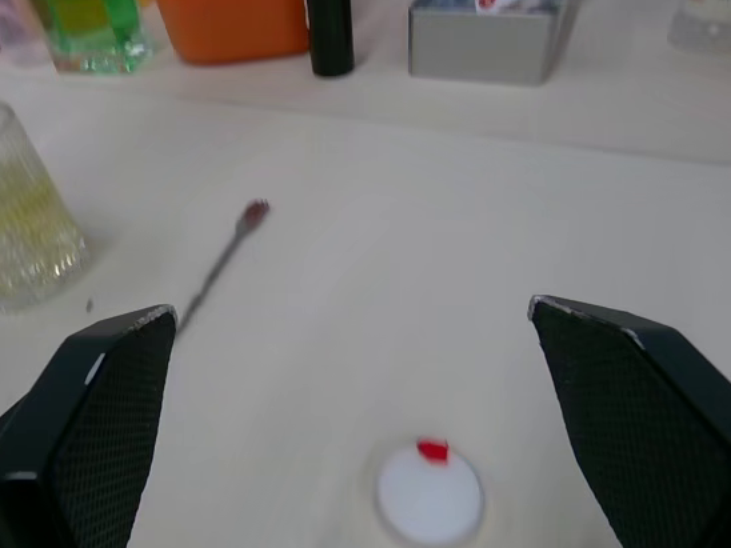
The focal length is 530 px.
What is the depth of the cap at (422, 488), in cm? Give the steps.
Physical size ≈ 3.8 cm
Opposite edges: (390, 456), (470, 535)
Size in the image = √((470 − 390)² + (535 − 456)²) = 112 px
Depth = focal length × physical size ÷ size in the image = 530 × 3.8 ÷ 112 = 18.0 cm
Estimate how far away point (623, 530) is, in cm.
7.6
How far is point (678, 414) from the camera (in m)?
0.064
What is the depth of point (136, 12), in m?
0.507
